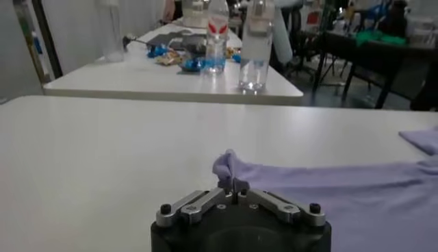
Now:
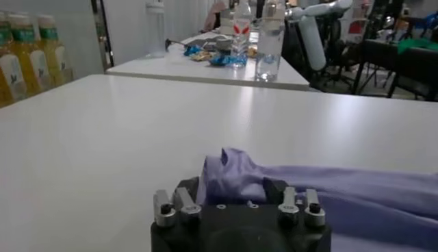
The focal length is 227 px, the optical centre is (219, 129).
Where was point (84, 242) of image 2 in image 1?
out of view
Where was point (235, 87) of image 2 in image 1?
[222, 105]
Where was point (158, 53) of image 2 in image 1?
[115, 55]
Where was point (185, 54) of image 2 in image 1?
[149, 56]
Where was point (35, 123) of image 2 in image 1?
out of view
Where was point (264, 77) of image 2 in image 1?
[251, 87]
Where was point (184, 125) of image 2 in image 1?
[169, 189]
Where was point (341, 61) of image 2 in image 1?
[303, 52]
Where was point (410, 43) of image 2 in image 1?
[367, 35]
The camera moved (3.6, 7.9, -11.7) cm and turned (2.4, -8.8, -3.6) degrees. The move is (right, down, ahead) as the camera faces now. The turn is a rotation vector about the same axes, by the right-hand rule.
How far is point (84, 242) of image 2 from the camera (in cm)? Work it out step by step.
In image 1: out of view, so can't triangulate
Depth ≈ 17.5 cm
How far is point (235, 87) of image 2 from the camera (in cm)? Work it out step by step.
In image 1: (222, 105)
Lens distortion: small
With the camera's turn undone = (222, 105) rotated by (-2.4, 8.8, 3.6) degrees = (258, 116)
Disparity in y = 116 − 87 = 29 px
Pixels from centre = 116 − 129 = -13 px
Depth = (focal length × move down − pixels from centre × move ahead) ÷ disparity = (227 × 7.9 − (-13) × (-11.7)) ÷ 29 = (1793.3 − 152.1) ÷ 29 = 1641.2 ÷ 29 = 56.6 cm
